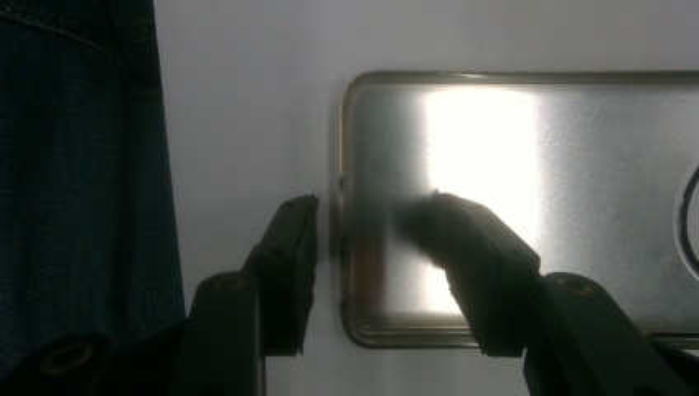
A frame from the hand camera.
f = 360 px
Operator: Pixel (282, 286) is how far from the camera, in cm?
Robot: around 6.7 centimeters
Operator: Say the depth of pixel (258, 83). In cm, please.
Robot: around 10.6 centimeters
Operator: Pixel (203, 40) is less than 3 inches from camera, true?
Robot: no
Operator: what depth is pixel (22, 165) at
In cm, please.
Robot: around 14.5 centimeters
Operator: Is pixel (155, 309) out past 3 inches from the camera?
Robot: yes
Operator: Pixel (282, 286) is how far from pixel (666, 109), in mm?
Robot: around 125 millimeters
